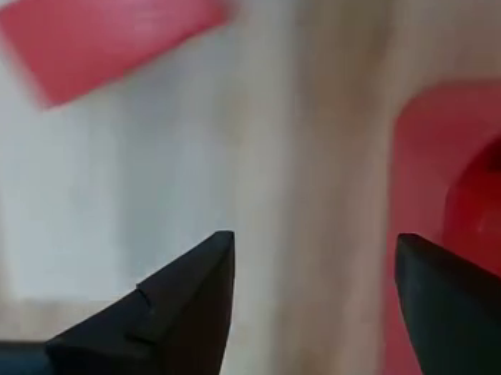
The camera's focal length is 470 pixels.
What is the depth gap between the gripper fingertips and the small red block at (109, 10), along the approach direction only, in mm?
34 mm

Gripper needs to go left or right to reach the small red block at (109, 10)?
Left

